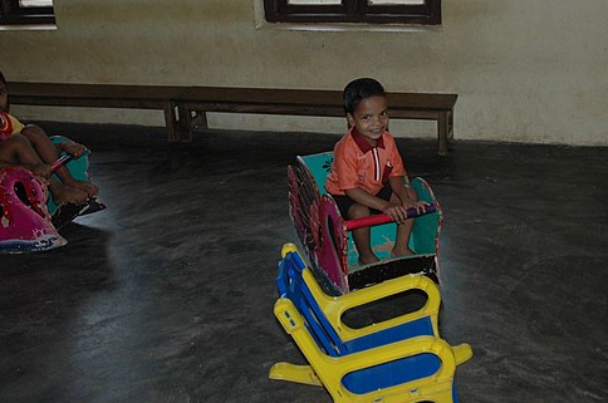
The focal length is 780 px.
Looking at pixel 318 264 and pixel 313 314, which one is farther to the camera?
pixel 318 264

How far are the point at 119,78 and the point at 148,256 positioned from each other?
9.41ft

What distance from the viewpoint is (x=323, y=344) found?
2.85 meters

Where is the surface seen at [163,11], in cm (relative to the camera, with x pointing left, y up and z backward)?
(115, 157, -647)

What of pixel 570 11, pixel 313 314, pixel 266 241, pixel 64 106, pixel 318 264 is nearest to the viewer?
pixel 313 314

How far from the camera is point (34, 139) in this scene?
4.84 metres

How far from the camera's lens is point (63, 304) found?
13.2 feet

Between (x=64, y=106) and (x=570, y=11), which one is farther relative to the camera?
(x=64, y=106)

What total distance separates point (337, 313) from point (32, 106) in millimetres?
5184

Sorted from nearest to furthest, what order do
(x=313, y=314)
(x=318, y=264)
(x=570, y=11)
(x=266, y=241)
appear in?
(x=313, y=314)
(x=318, y=264)
(x=266, y=241)
(x=570, y=11)

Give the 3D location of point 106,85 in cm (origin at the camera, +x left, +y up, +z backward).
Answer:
(169, 100, -683)

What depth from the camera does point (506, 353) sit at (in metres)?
3.29

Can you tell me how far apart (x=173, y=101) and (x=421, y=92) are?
77.2 inches

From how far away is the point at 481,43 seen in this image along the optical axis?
5625 mm

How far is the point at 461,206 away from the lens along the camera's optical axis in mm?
4742

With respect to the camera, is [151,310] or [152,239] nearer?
[151,310]

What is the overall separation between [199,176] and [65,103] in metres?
1.70

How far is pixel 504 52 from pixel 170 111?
265 centimetres

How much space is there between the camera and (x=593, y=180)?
4.97 meters

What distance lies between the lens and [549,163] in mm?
5330

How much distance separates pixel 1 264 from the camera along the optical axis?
14.8ft

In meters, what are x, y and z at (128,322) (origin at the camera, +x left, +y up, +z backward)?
(0.82, -0.56, -3.80)

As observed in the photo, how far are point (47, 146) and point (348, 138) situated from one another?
2.07 m
